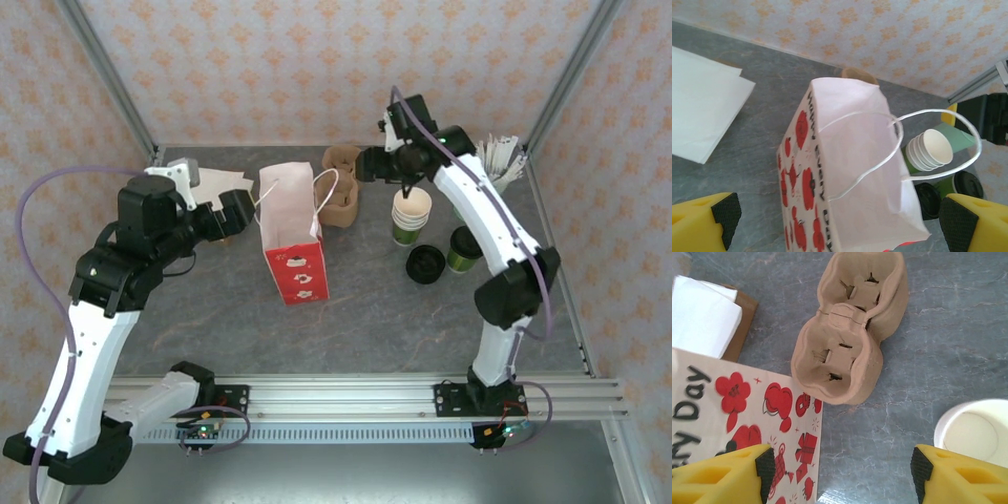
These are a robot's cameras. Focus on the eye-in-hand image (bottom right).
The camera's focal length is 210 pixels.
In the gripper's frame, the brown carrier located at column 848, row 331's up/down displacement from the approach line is 1.2 centimeters up.
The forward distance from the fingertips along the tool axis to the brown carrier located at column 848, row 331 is 18.4 centimeters.
